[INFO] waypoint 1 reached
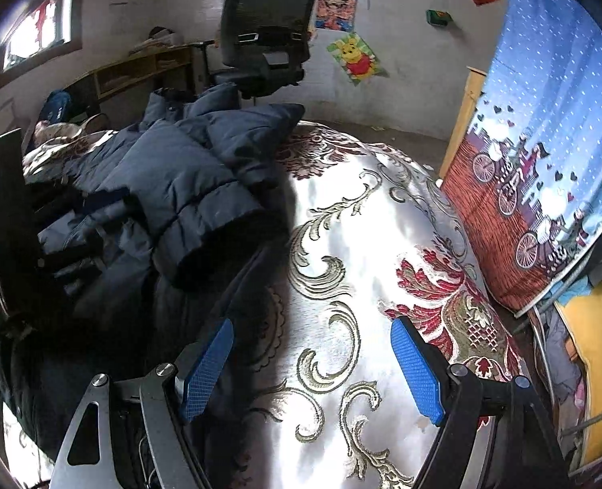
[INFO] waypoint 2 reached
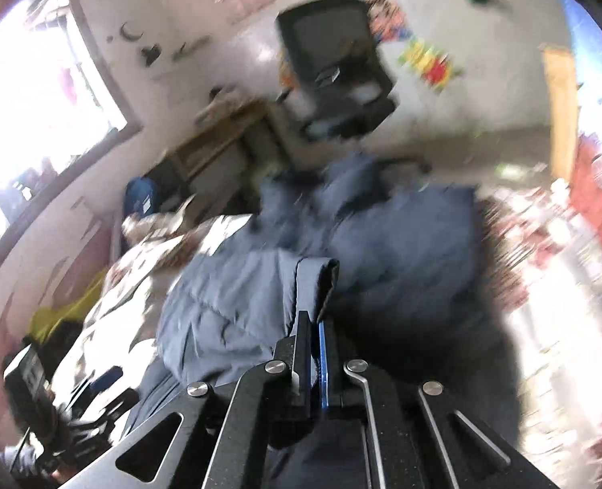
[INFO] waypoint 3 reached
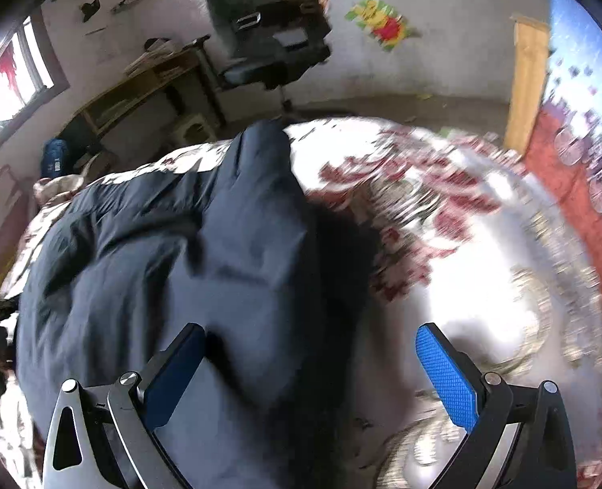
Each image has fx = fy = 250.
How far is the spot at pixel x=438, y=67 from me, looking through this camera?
116.6 centimetres.
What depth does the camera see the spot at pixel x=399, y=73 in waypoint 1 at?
152.7 centimetres.
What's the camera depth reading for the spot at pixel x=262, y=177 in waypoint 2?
158.2 centimetres.
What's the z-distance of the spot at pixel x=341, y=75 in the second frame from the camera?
80.3 centimetres.
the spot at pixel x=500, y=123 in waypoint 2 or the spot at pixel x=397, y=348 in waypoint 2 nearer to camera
The spot at pixel x=397, y=348 in waypoint 2.
